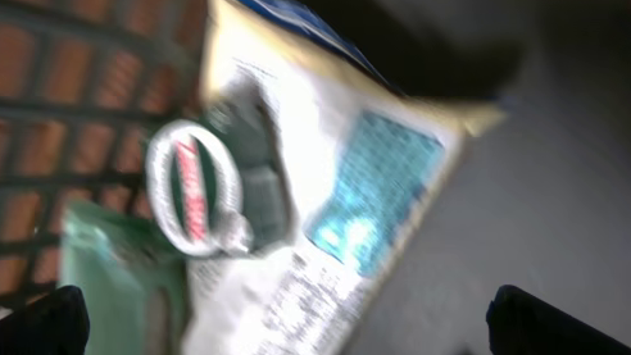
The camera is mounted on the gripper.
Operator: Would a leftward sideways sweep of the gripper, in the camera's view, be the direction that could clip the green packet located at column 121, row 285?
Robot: Yes.
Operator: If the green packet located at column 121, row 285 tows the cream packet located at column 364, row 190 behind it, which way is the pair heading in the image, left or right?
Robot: Left.
